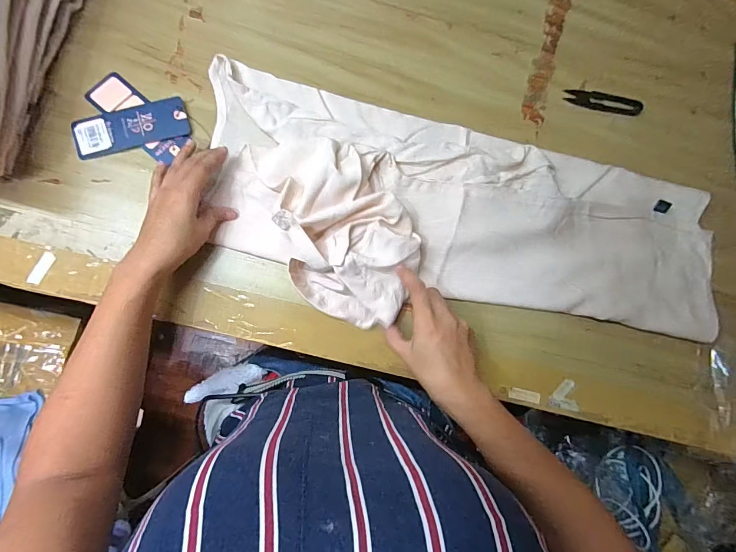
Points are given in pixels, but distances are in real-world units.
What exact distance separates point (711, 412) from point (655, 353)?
0.10 metres

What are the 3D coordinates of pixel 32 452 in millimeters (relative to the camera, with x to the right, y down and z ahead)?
(-256, 134, 273)

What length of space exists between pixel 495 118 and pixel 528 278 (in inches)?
7.90

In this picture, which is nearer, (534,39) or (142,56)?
(142,56)

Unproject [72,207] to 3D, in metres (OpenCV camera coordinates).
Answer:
(-0.312, -0.072, 0.383)

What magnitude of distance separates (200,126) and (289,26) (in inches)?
6.46

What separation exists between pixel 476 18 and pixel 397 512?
1.795ft

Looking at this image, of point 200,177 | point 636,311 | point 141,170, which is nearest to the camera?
point 200,177

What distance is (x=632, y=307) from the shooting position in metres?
0.45

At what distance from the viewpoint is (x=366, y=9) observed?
1.506 ft

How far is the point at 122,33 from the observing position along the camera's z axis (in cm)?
41.4

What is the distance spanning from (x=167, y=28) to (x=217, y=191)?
0.20m

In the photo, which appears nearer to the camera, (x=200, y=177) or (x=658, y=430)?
(x=200, y=177)

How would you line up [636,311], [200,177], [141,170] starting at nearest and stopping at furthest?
[200,177] < [141,170] < [636,311]

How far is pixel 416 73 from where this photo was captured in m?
0.46

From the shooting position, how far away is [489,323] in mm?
433

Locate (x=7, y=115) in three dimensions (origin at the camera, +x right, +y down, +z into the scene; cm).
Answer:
(-35.1, -15.6, 35.2)

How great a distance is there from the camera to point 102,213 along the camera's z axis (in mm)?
384

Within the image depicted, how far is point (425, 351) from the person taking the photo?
1.145ft

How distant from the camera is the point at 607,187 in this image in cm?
46.8

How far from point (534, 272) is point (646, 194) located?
0.587 feet

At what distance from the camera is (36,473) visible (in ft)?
0.87

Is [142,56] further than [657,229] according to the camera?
No
